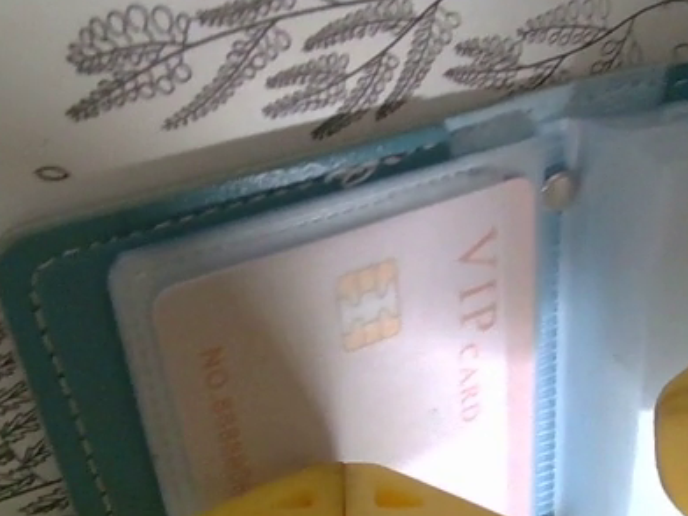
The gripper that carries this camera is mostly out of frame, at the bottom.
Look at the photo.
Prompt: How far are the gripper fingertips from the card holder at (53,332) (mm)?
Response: 44

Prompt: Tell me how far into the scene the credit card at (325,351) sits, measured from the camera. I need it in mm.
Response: 88

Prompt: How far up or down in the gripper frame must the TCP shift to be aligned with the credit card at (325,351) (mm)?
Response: 21 up

